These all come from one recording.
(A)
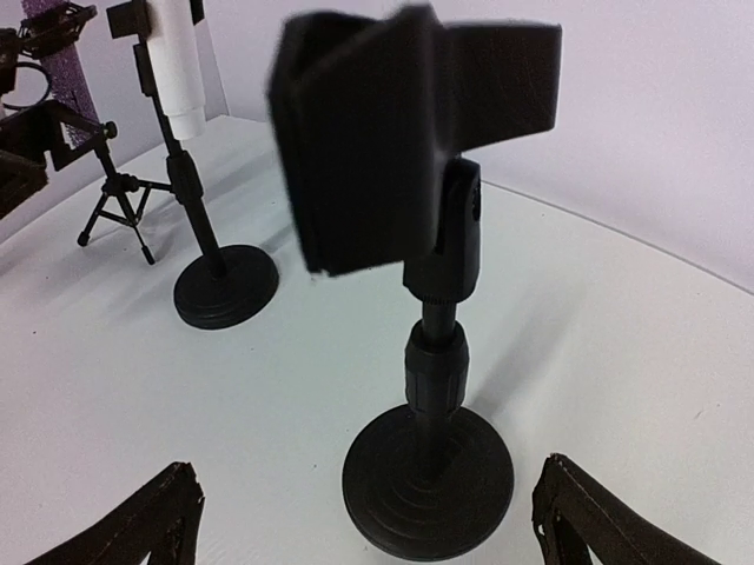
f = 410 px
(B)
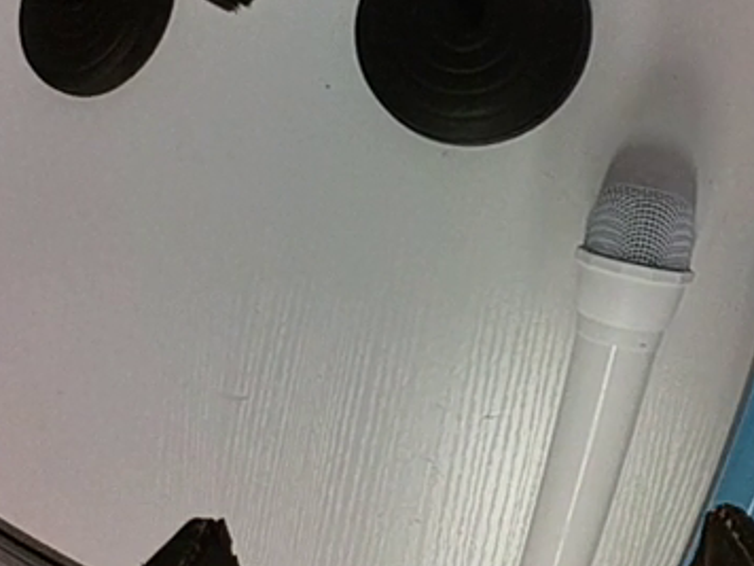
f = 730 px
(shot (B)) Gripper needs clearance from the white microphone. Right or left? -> Left.
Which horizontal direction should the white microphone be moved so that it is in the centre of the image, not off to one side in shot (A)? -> Right.
